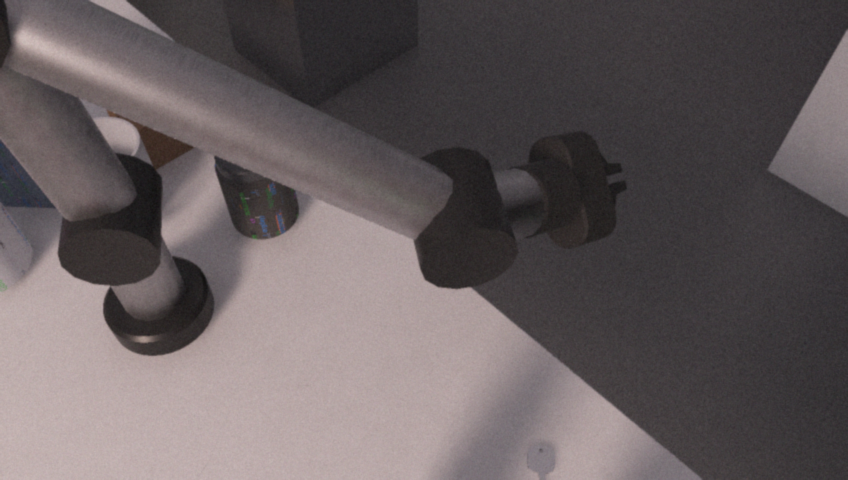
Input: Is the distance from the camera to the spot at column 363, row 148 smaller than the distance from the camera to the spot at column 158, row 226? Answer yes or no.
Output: yes
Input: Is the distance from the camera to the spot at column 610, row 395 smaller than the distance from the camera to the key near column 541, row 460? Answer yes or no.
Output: no
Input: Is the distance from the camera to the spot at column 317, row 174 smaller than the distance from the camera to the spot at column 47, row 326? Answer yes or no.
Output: yes
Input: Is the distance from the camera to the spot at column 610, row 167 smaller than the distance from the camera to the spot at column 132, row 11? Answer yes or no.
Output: yes
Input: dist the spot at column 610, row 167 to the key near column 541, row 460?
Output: 28.1 cm
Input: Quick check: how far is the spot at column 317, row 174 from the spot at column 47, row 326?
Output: 40.1 cm
